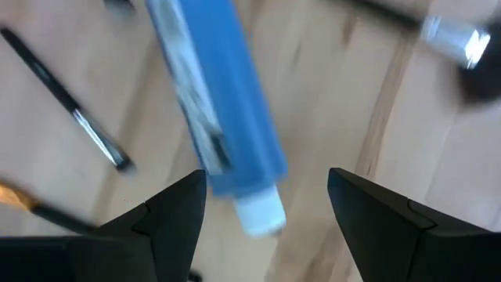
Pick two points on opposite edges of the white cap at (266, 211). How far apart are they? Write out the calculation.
Real size ~ 2.5 cm
Edges: (240, 221), (282, 205)
Size in pixels = sqrt((282 - 240)**2 + (221 - 205)**2) = 45 px
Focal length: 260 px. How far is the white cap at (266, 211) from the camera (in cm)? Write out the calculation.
Depth = focal length * real size / size in pixels = 260 * 2.5 / 45 = 14.4 cm
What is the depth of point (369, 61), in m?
0.18
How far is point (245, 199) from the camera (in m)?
0.14
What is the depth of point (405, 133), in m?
0.18
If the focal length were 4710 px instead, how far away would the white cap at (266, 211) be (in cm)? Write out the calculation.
Depth = focal length * real size / size in pixels = 4710 * 2.5 / 45 = 261.7 cm
